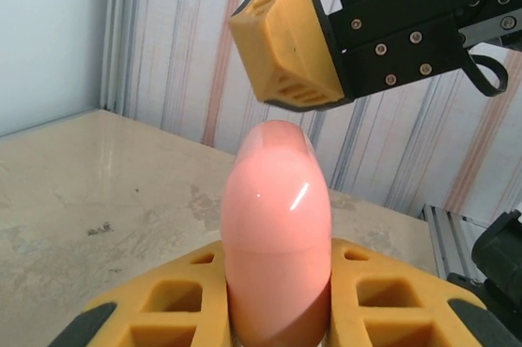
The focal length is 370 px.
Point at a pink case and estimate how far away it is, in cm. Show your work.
Pixel: (275, 216)
Edge pixels: (222, 236), (330, 236)
Size in pixels = 330 - 222 = 108 px
Actual size ≈ 2.0 cm
Distance = focal length * actual size / size in pixels = 370 * 2.0 / 108 = 6.9 cm
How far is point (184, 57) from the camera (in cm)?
79.8
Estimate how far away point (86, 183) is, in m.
0.542
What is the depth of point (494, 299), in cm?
38.5
